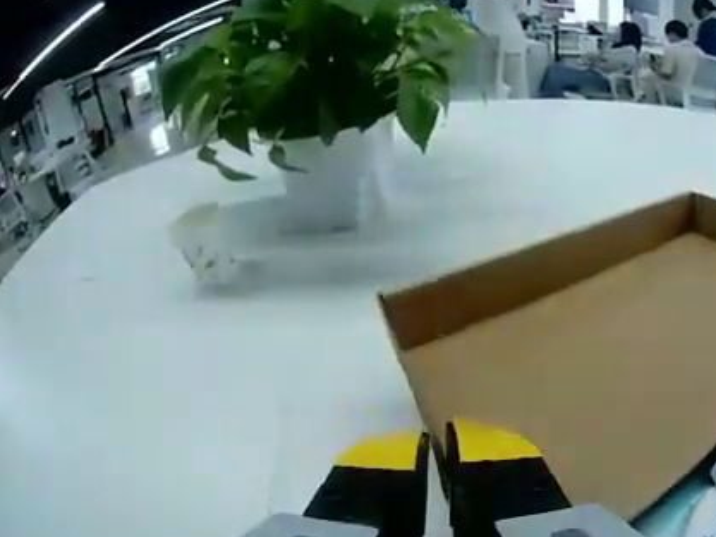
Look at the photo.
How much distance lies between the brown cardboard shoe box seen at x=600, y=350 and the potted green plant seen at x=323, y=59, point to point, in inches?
roughly 12.5 inches
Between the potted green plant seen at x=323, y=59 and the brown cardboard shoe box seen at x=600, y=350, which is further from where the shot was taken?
the potted green plant
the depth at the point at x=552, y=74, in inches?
roughly 91.6 inches
